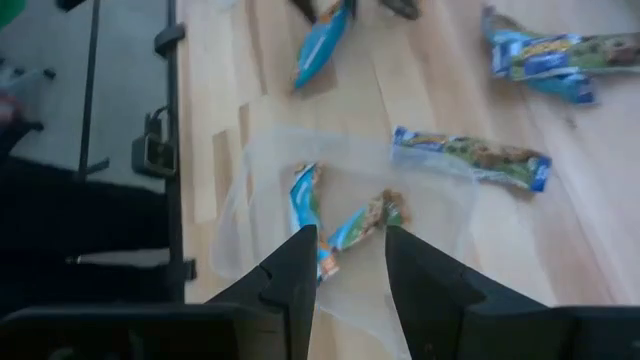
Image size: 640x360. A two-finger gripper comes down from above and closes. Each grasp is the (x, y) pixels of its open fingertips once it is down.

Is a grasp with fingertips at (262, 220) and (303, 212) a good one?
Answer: No

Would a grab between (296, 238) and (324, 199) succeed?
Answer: No

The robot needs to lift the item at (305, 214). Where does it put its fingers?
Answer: [[279, 217], [342, 178]]

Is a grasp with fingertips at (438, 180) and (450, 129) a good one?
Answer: Yes

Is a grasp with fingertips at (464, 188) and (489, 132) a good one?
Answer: Yes

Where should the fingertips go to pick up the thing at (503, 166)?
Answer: [[440, 192], [466, 120]]

